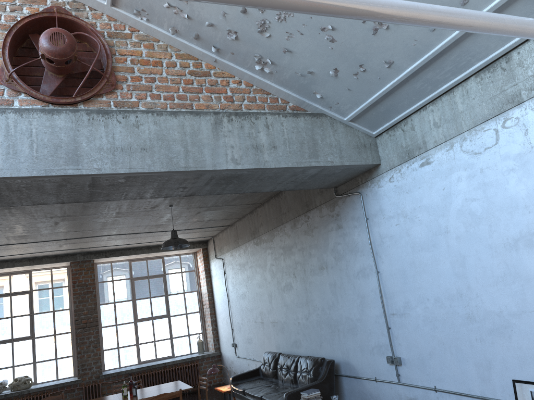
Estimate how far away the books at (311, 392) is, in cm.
614.3
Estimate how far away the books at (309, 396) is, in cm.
613.7
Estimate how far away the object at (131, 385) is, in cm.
719.1
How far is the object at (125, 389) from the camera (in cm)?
710.7
